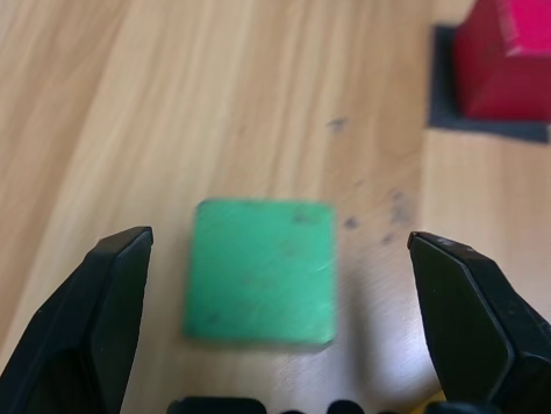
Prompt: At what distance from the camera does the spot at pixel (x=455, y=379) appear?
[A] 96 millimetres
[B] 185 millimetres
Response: A

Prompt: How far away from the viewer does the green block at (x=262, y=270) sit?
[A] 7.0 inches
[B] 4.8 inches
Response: B

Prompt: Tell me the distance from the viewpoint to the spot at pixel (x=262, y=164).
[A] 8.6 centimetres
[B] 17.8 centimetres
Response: B

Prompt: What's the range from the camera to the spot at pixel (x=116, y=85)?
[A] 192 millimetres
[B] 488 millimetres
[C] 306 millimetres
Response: A

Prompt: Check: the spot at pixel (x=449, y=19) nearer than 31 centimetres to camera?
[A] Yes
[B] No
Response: A

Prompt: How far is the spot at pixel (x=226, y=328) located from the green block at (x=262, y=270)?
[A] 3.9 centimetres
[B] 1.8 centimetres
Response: B

